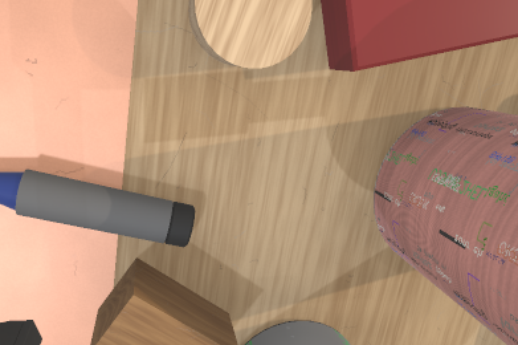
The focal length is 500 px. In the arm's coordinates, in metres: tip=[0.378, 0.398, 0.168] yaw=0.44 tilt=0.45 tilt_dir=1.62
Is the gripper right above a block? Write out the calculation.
Block: at (164, 336)
Going straight down, the gripper lands at: (228, 189)
Error right in the image ≈ -0.029 m
Error up in the image ≈ -0.046 m
Image right, in the arm's axes = (cos(yaw), sin(yaw)) = (cos(0.44), sin(0.44)) = (0.905, 0.426)
Image up, in the arm's axes = (-sin(yaw), cos(yaw)) = (-0.426, 0.905)
Move = error right × image right + error up × image up = -0.029 × (0.905, 0.426) + (-0.046) × (-0.426, 0.905) = (-0.007, -0.054) m
New position = tip + move = (0.378, 0.398) + (-0.007, -0.054) = (0.371, 0.344) m
Length of the move = √((-0.007)² + (-0.054)²) = 0.054 m
Lined up (within 0.02 m)? 0.054 ≥ 0.02, so no
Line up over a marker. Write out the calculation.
Marker: at (81, 205)
Going straight down, the gripper lands at: (228, 189)
Error right in the image ≈ -0.056 m
Error up in the image ≈ 0.001 m
Image right, in the arm's axes = (cos(yaw), sin(yaw)) = (cos(0.44), sin(0.44)) = (0.905, 0.426)
Image up, in the arm's axes = (-sin(yaw), cos(yaw)) = (-0.426, 0.905)
Move = error right × image right + error up × image up = -0.056 × (0.905, 0.426) + 0.001 × (-0.426, 0.905) = (-0.051, -0.023) m
New position = tip + move = (0.378, 0.398) + (-0.051, -0.023) = (0.327, 0.375) m
Length of the move = √((-0.051)² + (-0.023)²) = 0.056 m
Lined up before the move (within 0.02 m)? 0.056 ≥ 0.02, so no
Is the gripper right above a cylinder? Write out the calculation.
Cylinder: at (251, 4)
Going straight down, the gripper lands at: (228, 189)
Error right in the image ≈ 0.005 m
Error up in the image ≈ 0.069 m
Image right, in the arm's axes = (cos(yaw), sin(yaw)) = (cos(0.44), sin(0.44)) = (0.905, 0.426)
Image up, in the arm's axes = (-sin(yaw), cos(yaw)) = (-0.426, 0.905)
Move = error right × image right + error up × image up = 0.005 × (0.905, 0.426) + 0.069 × (-0.426, 0.905) = (-0.025, 0.065) m
New position = tip + move = (0.378, 0.398) + (-0.025, 0.065) = (0.353, 0.463) m
Length of the move = √((-0.025)² + 0.065²) = 0.070 m
Lined up (within 0.02 m)? 0.070 ≥ 0.02, so no
